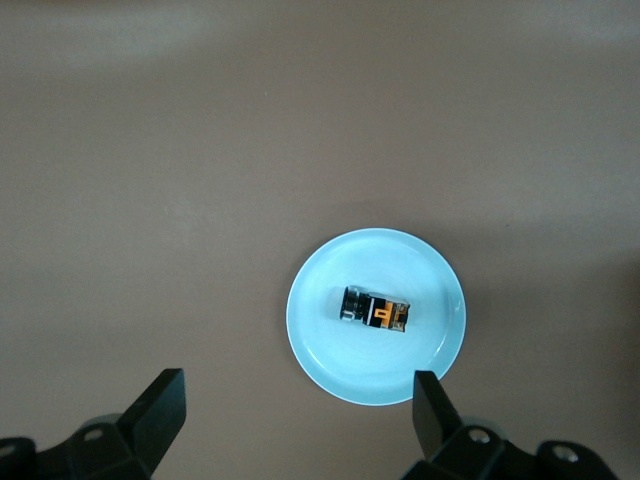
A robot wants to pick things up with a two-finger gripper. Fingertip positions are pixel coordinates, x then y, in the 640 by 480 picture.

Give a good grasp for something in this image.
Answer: [[367, 330], [376, 283]]

